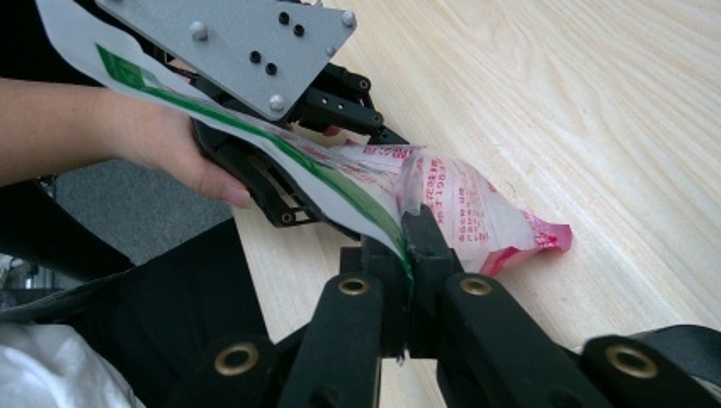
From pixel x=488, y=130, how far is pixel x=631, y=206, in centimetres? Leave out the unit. 9.6
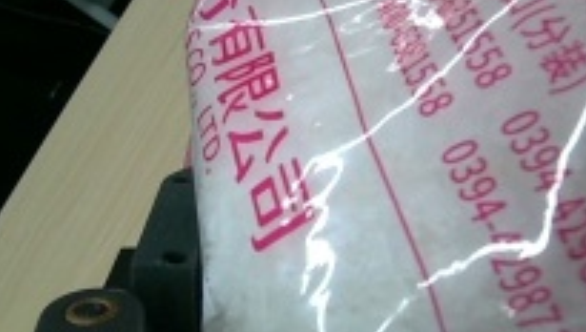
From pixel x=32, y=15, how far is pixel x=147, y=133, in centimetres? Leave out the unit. 123.9
